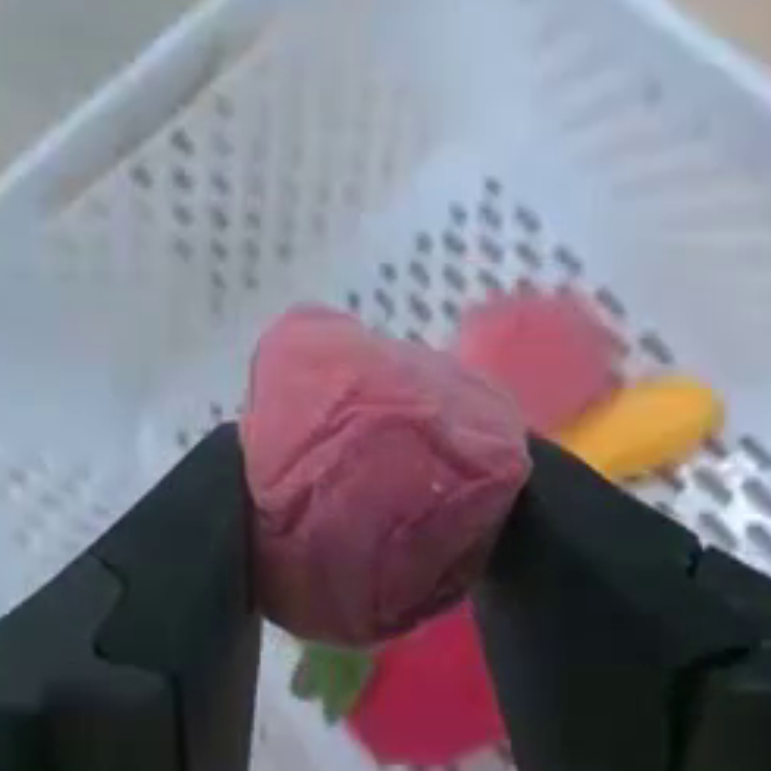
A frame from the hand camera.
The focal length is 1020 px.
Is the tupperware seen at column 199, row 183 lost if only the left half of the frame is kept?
no
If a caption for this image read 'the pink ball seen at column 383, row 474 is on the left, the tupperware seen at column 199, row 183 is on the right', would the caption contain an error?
yes
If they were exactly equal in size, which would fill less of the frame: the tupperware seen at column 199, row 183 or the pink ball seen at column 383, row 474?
the tupperware
